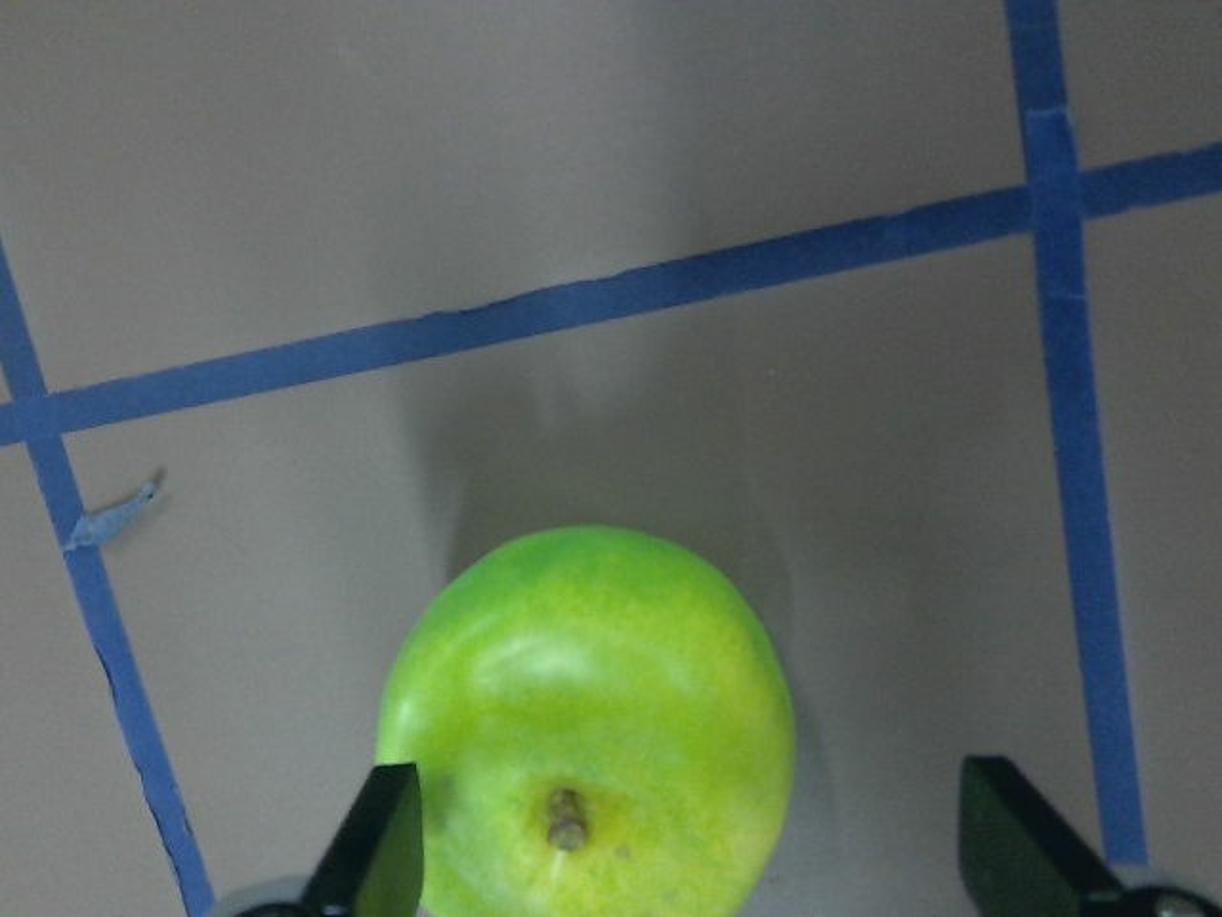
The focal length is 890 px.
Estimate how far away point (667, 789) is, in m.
0.158
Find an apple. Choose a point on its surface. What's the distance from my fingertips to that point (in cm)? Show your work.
Where the fingertips would meet: pixel (684, 779), depth ~ 16.0 cm
Apple: pixel (587, 705), depth ~ 15.7 cm
Ahead = object depth - fingertip depth = 15.7 - 16.0 = -0.3 cm
Right of the fingertips ~ -1.8 cm
Down from the fingertips ~ -1.4 cm
Distance = sqrt(ahead**2 + right**2 + down**2) = sqrt((-0.3)**2 + (-1.8)**2 + (-1.4)**2) = 2.3 cm
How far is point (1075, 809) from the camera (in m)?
0.209
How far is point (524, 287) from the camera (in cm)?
19.3
